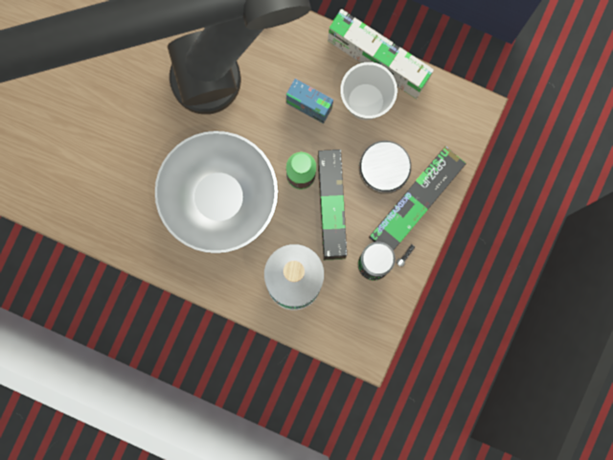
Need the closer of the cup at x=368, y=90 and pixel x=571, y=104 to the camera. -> the cup at x=368, y=90
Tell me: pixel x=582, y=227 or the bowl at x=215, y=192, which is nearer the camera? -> the bowl at x=215, y=192
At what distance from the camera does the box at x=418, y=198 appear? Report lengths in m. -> 2.33 metres
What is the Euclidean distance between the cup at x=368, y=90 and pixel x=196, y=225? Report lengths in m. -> 0.36 metres
